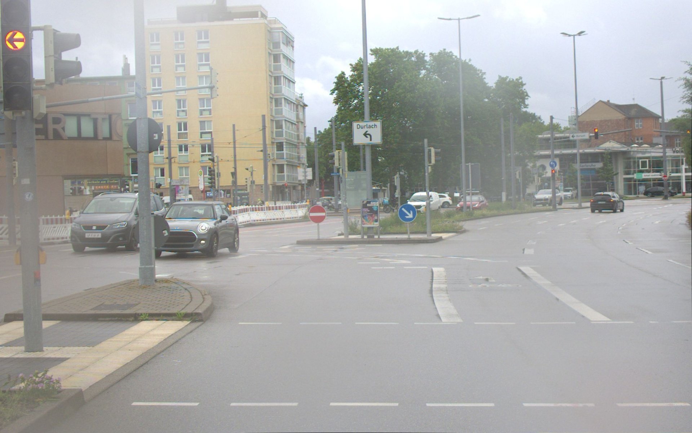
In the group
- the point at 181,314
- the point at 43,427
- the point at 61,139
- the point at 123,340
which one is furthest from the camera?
the point at 61,139

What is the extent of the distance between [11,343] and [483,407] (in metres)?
5.79

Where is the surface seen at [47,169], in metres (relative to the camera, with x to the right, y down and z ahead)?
(-14.94, -2.12, 62.16)

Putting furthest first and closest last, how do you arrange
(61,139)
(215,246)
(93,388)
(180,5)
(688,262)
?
(61,139)
(215,246)
(688,262)
(180,5)
(93,388)

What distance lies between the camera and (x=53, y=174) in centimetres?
6238

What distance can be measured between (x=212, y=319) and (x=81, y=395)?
6143 millimetres

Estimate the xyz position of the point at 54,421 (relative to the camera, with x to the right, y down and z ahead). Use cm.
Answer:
(-189, 136, 808)

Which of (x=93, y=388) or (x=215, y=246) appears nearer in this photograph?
(x=93, y=388)

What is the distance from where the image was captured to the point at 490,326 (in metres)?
14.8

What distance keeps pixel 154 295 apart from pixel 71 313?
254cm

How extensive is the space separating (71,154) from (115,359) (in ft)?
173

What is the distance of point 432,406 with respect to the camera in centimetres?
908

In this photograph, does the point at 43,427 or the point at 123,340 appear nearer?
the point at 43,427

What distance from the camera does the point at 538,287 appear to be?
67.7 ft

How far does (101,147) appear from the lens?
64.2m

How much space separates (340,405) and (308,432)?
107 cm

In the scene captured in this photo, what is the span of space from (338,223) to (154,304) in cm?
2381

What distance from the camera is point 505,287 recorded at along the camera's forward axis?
2086cm

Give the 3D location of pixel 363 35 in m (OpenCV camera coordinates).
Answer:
(0.64, -5.72, 40.25)

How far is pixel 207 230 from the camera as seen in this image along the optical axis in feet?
105

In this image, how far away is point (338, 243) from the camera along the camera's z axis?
40.1m

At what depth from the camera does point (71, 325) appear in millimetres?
14751

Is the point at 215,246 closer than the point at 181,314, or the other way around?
the point at 181,314
